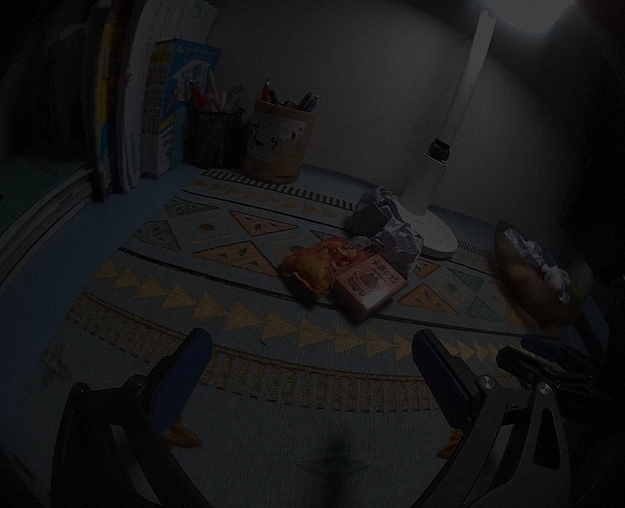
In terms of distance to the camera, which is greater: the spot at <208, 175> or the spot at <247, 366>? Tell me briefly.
Looks like the spot at <208, 175>.
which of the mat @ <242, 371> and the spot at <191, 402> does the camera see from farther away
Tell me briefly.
The mat @ <242, 371> is deeper.
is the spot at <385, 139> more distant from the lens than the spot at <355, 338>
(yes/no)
Yes
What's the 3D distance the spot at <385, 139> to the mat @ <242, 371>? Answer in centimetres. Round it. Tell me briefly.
Best guess: 41 cm.
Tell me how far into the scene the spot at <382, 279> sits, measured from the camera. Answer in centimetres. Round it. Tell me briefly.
The camera is 20 cm from the spot at <382, 279>.
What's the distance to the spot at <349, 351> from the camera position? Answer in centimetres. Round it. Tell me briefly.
Roughly 17 cm.
